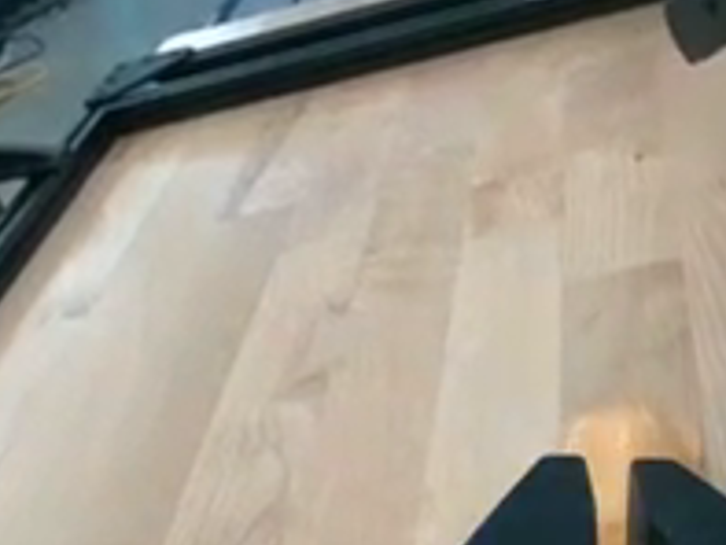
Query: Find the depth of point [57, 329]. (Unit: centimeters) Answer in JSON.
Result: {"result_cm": 59.4}
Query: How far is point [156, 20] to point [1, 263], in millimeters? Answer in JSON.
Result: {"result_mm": 3372}
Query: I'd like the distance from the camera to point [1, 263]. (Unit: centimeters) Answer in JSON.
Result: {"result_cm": 66.4}
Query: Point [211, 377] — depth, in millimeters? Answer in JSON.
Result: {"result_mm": 506}
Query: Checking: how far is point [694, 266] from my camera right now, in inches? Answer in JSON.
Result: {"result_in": 17.7}
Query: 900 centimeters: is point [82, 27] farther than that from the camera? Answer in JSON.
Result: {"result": false}
